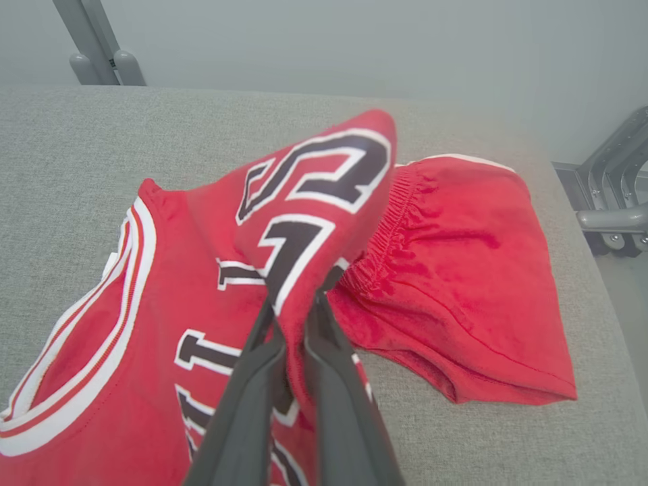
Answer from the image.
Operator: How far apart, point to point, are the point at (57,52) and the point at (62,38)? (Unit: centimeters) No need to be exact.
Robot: 3 centimeters
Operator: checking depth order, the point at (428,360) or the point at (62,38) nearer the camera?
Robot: the point at (428,360)
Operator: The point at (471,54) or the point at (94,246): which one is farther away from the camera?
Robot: the point at (471,54)
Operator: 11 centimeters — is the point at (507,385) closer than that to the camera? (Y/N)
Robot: N
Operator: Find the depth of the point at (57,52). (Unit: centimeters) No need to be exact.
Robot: 52 centimeters
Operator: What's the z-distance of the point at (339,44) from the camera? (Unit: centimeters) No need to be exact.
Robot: 53 centimeters
